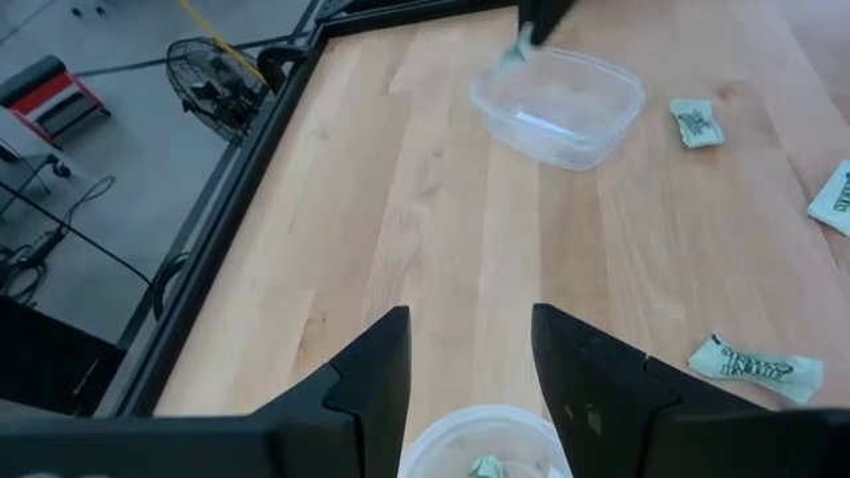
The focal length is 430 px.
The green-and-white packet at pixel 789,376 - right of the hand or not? yes
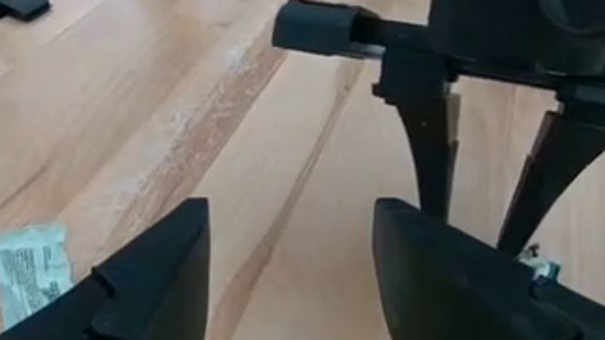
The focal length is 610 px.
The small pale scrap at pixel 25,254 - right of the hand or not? no
